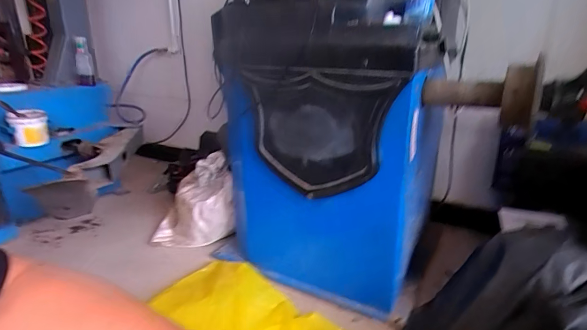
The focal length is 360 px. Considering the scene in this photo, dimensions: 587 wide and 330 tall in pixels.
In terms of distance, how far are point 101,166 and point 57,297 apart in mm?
1074

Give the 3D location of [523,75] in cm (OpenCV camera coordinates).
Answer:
(46.2, -18.0, 72.5)

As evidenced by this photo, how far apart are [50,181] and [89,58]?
2.301 feet

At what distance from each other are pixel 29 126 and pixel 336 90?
112.9 cm

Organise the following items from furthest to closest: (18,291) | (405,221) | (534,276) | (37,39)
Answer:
1. (37,39)
2. (405,221)
3. (534,276)
4. (18,291)

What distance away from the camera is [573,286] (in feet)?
2.52

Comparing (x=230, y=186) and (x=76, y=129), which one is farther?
(x=76, y=129)

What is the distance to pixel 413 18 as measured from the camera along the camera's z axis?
83.9 centimetres

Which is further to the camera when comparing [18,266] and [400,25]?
[400,25]

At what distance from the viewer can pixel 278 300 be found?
1043 millimetres

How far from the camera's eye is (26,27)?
5.479ft

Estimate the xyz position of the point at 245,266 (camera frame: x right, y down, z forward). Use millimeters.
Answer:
(-142, 303, 1074)

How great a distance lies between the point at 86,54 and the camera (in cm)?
150.8

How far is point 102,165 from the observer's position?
1180 mm

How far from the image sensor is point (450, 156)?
1288 mm

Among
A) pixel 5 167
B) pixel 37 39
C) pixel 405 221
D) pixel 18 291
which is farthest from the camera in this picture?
pixel 37 39

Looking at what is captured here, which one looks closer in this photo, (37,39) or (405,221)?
(405,221)

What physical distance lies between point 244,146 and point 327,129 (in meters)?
0.44

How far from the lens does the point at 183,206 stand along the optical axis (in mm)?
1352

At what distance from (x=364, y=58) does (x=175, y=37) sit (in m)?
1.03

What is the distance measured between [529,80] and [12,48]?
233.3cm

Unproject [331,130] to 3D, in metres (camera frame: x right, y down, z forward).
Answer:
(0.093, -0.084, 0.874)

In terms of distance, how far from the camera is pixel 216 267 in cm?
114.0
